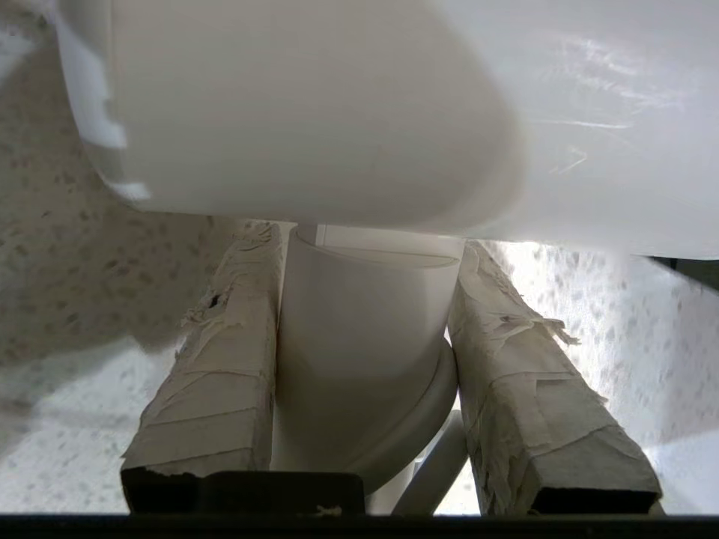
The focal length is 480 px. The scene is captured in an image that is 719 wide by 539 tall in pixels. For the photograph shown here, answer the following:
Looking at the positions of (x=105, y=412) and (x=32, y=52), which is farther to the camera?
(x=105, y=412)

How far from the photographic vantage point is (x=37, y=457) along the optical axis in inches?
6.49

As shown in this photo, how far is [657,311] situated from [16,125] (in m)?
0.238

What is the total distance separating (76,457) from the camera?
168mm

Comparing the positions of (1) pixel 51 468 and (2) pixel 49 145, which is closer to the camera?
(2) pixel 49 145

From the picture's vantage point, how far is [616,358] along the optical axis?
0.702ft

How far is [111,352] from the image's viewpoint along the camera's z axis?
156 mm

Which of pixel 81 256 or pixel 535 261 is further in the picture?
pixel 535 261

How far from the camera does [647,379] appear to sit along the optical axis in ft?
0.730

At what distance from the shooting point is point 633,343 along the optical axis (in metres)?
0.213

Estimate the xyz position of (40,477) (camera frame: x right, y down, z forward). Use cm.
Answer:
(-11.8, 7.7, 16.8)

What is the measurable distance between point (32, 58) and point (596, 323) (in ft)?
0.702

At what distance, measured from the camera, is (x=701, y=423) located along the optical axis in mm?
243

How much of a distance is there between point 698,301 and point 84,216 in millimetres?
236

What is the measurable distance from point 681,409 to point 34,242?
0.898ft

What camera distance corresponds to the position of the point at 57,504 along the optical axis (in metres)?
0.174

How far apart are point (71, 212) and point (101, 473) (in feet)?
0.332

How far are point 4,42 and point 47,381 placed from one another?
104 mm

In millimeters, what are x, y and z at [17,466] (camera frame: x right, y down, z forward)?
(-124, 71, 164)

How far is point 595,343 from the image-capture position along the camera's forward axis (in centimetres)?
20.8

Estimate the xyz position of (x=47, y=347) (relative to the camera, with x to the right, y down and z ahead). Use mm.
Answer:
(-103, 26, 151)
